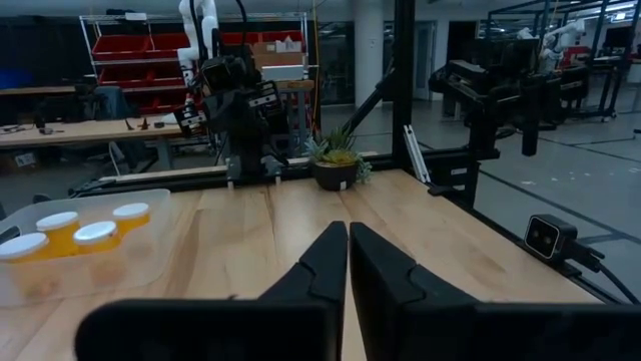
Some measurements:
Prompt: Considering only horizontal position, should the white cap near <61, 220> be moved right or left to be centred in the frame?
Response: right

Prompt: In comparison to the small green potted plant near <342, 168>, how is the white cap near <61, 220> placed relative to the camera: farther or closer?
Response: closer

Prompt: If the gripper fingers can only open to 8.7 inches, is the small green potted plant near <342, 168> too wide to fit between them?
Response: no

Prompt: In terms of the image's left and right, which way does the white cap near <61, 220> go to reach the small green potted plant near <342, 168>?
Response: right

